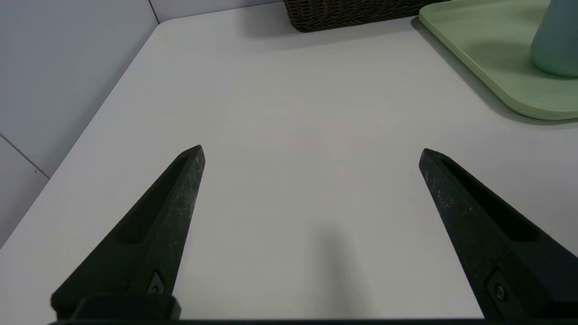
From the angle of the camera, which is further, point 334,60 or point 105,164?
point 334,60

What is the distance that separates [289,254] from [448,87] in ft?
0.771

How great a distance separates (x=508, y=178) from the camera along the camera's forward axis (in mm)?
206

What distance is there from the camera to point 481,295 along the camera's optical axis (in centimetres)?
8.4

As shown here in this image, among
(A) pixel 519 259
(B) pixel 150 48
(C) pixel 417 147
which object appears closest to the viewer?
(A) pixel 519 259

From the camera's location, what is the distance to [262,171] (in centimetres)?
24.4

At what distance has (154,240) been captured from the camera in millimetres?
75

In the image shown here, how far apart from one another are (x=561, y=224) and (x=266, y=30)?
42.6 centimetres

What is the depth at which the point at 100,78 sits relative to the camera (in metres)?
0.385

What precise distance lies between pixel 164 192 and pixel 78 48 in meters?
0.369

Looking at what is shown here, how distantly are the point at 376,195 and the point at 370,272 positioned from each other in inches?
2.31

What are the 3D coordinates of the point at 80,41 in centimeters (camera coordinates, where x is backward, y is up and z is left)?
(-35.5, 15.2, 25.7)

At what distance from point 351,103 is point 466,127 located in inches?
4.14

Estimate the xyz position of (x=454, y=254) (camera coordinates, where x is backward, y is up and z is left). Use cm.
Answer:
(-17.4, -5.5, -10.0)

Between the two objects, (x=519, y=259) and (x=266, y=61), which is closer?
(x=519, y=259)

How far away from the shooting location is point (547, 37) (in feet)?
0.889

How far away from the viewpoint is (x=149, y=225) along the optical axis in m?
0.082

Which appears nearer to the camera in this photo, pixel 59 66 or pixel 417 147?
pixel 417 147

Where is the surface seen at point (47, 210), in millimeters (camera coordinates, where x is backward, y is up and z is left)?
(-246, -39, 206)

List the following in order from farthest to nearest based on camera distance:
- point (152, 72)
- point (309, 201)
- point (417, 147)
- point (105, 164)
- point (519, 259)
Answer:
1. point (152, 72)
2. point (105, 164)
3. point (417, 147)
4. point (309, 201)
5. point (519, 259)

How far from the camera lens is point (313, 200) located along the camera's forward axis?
0.216m

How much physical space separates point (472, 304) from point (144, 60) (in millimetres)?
488

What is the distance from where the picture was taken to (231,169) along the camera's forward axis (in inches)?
9.84
